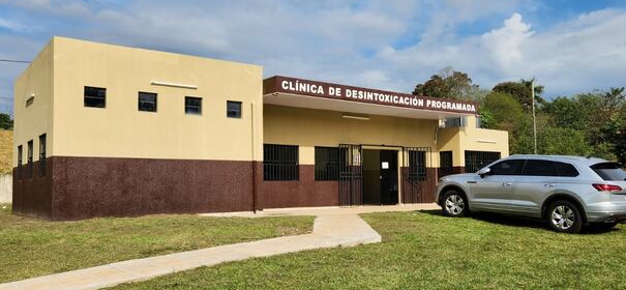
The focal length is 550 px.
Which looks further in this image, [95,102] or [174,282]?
[95,102]

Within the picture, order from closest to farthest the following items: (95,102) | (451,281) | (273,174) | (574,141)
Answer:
(451,281)
(95,102)
(273,174)
(574,141)

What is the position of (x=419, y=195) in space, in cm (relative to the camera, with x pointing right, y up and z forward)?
(414, -195, 2119)

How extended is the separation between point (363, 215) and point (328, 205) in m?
5.31

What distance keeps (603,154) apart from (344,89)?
64.1 feet

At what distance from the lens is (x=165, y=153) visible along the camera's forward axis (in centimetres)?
1459

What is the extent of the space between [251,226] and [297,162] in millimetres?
7090

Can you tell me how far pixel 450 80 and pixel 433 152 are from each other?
99.3ft

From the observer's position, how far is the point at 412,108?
18.6 metres

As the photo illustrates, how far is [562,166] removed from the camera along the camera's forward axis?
36.2ft

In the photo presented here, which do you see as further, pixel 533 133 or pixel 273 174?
pixel 533 133

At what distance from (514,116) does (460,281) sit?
156ft

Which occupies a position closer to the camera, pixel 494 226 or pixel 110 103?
pixel 494 226

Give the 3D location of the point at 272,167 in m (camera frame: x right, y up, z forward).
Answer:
(-1.29, -0.71, 17.51)

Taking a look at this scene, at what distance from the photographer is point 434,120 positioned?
2198 centimetres

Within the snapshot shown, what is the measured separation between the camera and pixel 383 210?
1624cm

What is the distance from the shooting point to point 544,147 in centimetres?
3306

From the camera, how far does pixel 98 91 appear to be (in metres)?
13.9

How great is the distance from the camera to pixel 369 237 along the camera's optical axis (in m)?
9.14

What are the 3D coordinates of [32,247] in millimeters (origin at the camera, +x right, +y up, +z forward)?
(-4636, -1686, 9037)

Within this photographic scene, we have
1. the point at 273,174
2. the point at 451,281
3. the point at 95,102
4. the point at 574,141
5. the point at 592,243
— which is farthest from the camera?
the point at 574,141

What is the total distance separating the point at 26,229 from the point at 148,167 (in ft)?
11.7

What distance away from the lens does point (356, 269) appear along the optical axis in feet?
22.3
